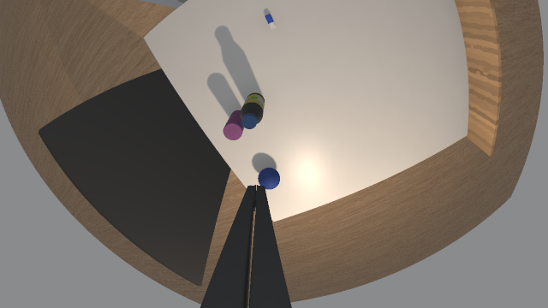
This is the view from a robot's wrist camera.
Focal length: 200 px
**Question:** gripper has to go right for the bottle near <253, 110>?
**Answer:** Nope

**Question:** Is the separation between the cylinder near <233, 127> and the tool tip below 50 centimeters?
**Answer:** Yep

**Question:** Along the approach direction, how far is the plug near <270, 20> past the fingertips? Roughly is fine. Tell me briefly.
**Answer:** 37 centimeters more.

